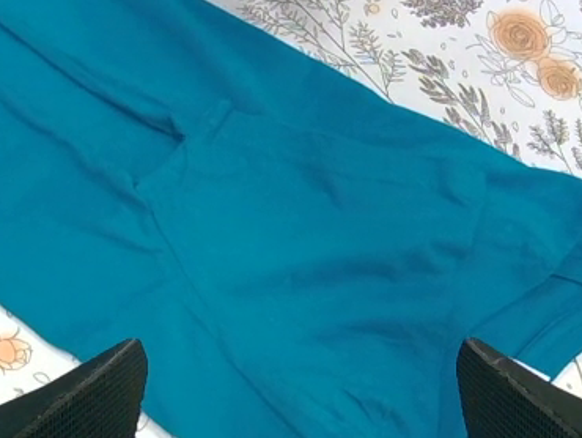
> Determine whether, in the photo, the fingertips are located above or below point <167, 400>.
above
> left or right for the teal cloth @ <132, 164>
left
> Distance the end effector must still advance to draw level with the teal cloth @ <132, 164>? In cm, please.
roughly 18.9 cm
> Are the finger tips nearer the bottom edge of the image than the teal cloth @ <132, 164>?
yes
